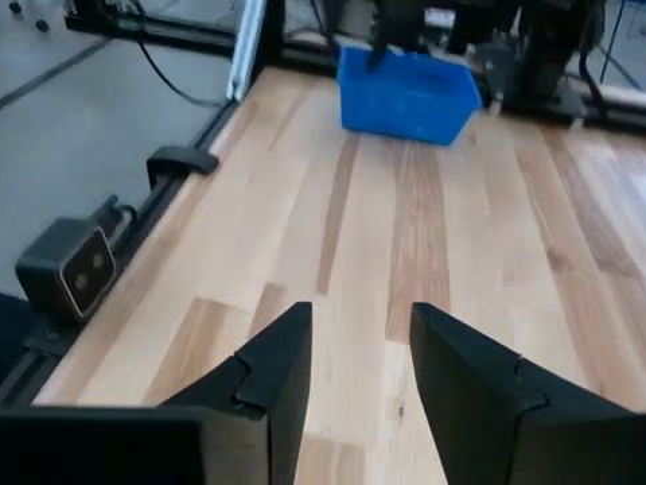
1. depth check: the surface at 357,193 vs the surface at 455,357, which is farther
the surface at 357,193
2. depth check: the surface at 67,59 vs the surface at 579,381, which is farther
the surface at 67,59
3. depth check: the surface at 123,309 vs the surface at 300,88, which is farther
the surface at 300,88
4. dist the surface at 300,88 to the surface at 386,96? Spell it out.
fifteen centimetres
